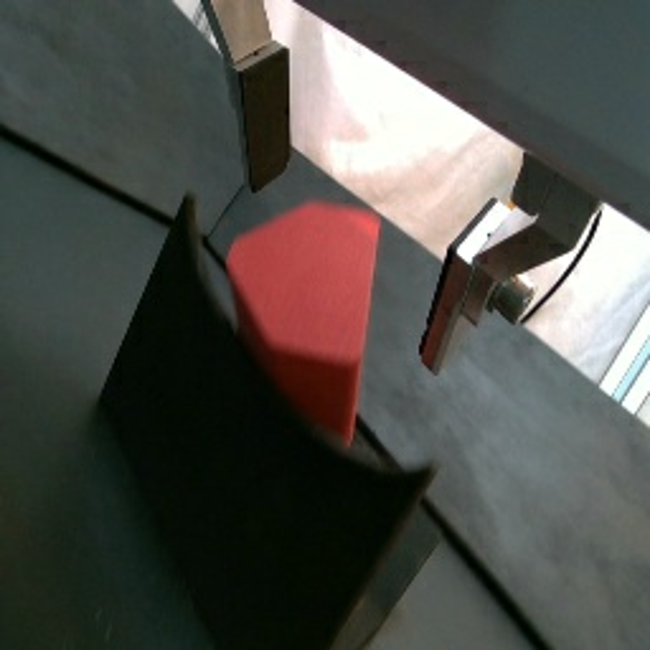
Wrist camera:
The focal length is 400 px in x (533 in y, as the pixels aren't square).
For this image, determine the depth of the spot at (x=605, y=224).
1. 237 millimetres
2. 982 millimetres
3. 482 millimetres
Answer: 3
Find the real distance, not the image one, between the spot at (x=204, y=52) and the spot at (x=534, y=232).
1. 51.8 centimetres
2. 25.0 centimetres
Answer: 1
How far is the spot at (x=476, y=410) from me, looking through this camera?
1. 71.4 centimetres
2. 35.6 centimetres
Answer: 2
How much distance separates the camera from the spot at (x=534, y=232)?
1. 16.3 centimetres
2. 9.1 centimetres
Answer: 2
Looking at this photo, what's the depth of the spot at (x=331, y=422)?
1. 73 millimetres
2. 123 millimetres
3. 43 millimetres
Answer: 2
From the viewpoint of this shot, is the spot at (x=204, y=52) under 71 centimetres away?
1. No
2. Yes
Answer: 2
